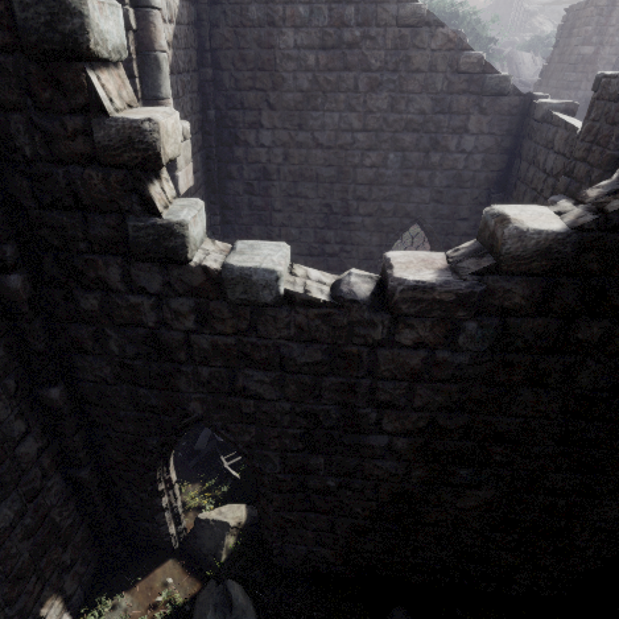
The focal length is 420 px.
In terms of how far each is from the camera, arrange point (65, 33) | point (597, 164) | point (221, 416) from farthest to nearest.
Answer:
point (597, 164) → point (221, 416) → point (65, 33)

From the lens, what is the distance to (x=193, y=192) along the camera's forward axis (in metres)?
11.8

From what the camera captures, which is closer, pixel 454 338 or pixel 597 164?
pixel 454 338

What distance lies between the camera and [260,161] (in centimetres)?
1308

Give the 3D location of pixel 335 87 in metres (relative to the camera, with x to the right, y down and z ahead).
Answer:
(0.64, -5.95, 12.15)

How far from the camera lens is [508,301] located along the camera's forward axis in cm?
472

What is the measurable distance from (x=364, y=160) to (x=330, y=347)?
930 centimetres

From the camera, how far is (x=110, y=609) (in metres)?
6.76

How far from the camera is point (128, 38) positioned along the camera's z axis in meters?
7.23

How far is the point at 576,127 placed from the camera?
975cm

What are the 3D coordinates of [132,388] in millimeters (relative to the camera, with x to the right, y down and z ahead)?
(-2456, 1108, 5560)

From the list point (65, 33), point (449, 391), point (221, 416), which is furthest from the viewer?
point (221, 416)

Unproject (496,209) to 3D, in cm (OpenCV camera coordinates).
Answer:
(198, -105, 486)

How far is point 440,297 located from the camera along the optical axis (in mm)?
4666

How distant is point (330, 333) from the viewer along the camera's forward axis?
16.3 ft

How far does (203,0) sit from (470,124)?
303 inches

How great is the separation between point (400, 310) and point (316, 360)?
117 centimetres

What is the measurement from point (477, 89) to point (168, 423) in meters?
11.6

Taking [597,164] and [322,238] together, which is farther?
[322,238]

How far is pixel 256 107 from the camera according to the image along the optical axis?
12.4m

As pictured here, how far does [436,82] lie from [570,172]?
481 centimetres

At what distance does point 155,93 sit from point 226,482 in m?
8.07

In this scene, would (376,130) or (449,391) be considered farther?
(376,130)
